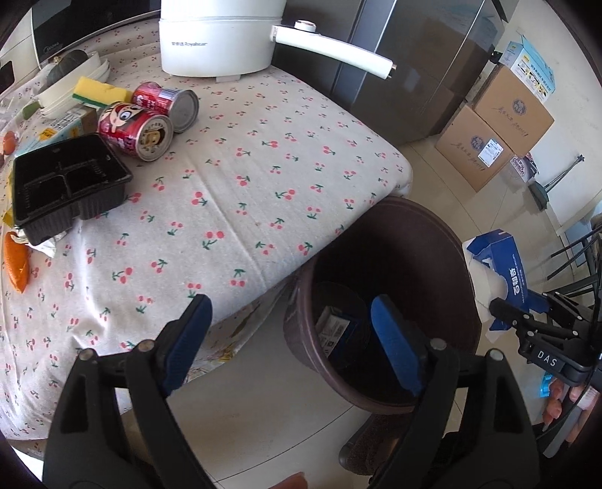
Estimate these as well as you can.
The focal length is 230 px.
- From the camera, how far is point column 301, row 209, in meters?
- 0.199 m.
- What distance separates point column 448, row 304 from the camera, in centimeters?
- 28.5 cm.
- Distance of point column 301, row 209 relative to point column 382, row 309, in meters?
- 0.122 m.
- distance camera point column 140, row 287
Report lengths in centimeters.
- 13.7 cm.
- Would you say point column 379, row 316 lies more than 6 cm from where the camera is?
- Yes.
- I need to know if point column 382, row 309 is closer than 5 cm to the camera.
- No.
